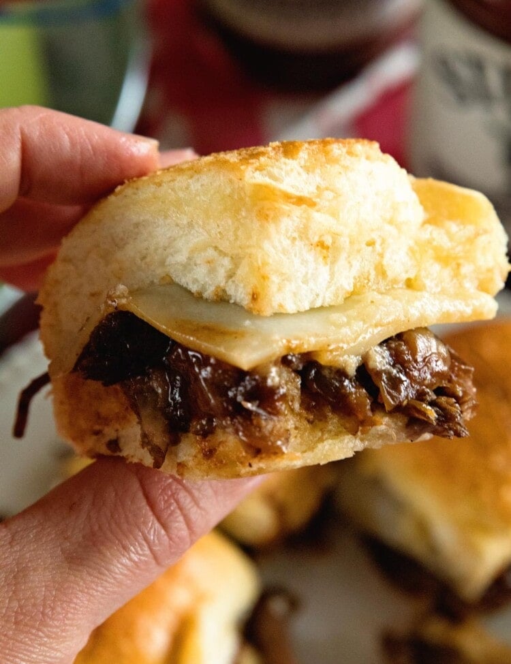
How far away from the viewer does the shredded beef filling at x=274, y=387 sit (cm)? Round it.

~17 cm

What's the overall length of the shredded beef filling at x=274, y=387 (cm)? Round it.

~6 cm

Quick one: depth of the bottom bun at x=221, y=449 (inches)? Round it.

~7 in

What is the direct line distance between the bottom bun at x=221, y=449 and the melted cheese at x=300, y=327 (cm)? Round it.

~2 cm

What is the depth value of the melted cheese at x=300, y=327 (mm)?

~170 mm

